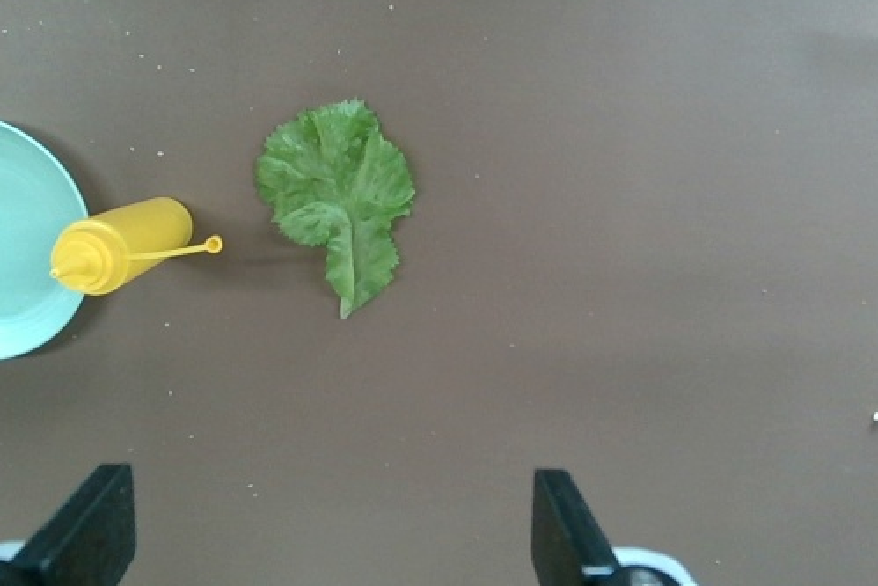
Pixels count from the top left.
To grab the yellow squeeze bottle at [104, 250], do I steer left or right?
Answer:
left
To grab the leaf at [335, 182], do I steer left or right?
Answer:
left
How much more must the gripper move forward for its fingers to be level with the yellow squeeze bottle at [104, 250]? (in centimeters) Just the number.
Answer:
25
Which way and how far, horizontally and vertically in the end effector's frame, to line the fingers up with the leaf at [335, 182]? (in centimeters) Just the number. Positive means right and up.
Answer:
[-2, 6]
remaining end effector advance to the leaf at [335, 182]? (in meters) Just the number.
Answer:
0.38
